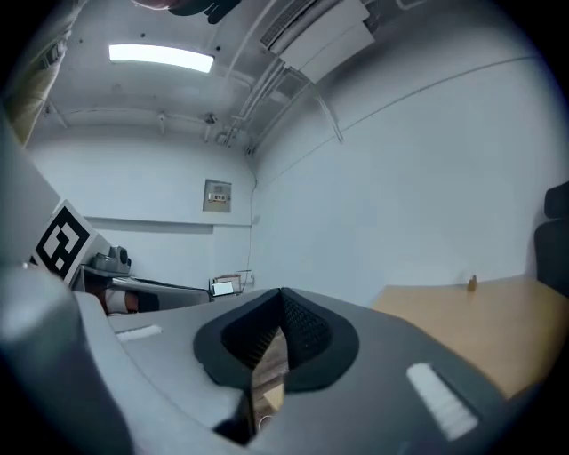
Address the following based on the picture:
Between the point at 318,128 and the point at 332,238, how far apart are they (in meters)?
1.263

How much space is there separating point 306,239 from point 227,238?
135.7 centimetres

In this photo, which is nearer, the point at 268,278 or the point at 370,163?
the point at 370,163

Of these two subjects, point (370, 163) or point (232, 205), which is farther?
point (232, 205)

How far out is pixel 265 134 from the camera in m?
2.155

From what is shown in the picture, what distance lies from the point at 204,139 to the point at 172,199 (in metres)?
1.243

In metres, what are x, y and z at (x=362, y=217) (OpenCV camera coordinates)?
(0.656, -0.042, 0.992)

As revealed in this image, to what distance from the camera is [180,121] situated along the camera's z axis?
1.570 meters

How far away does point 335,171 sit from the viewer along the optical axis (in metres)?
1.207

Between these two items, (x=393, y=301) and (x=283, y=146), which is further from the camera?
(x=283, y=146)

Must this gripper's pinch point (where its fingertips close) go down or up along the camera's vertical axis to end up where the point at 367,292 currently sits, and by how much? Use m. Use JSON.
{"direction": "down", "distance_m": 0.502}

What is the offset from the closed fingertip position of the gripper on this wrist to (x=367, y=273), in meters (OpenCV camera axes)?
(0.685, 0.345, 0.807)

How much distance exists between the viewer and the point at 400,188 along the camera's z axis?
75.9 cm

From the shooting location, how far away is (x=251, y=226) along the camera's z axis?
2.404 meters

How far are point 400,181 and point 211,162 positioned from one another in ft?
8.488

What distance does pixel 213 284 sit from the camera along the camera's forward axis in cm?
164.9

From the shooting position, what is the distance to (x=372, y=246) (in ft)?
2.970

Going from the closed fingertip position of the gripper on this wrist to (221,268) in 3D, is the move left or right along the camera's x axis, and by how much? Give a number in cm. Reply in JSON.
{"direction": "left", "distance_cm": 94.8}

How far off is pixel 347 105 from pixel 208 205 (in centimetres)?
228.8

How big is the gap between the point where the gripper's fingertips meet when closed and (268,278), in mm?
2080

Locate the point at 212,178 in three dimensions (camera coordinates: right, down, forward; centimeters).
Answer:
(-115.6, -75.5, 209.3)

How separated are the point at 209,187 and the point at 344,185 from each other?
1.994 meters

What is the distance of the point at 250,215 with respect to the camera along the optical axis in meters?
2.410

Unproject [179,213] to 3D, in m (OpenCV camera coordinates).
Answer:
(-1.503, -0.129, 1.715)

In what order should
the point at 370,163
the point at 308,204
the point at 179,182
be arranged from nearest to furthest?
the point at 370,163, the point at 308,204, the point at 179,182

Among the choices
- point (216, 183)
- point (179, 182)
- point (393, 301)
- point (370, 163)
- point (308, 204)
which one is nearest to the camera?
point (393, 301)

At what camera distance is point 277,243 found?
1.868 metres
